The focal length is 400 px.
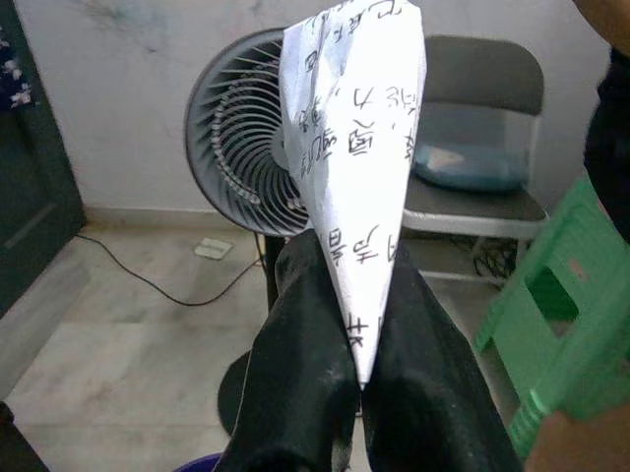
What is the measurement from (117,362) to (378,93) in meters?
1.112

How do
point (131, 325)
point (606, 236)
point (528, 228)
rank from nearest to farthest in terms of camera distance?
point (606, 236) → point (528, 228) → point (131, 325)

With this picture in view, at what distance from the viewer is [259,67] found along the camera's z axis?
0.446m

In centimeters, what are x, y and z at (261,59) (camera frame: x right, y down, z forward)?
(-5.8, -19.3, 44.3)

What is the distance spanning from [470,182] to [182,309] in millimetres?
849

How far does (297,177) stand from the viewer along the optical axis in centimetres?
8.8

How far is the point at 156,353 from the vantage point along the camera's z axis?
1.025 meters

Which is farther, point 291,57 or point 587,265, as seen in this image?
point 587,265

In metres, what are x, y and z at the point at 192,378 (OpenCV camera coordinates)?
(-0.292, 0.351, 0.968)

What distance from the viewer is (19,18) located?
1.143 metres

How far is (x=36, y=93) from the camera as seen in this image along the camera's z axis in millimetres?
1213

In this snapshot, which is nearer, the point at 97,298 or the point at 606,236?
the point at 606,236

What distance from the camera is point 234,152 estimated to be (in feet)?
1.589

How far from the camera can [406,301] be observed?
0.064 m

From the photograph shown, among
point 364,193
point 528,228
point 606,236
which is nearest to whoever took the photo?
point 364,193

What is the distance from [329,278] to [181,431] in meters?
0.949

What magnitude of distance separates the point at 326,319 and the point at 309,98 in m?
0.050

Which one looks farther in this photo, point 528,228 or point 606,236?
point 528,228

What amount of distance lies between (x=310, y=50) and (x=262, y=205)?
0.427 meters

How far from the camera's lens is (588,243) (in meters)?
0.725

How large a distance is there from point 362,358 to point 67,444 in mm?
1036

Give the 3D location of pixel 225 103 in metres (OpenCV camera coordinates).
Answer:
(-0.100, -0.147, 0.456)

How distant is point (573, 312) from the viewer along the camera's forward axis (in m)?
0.750
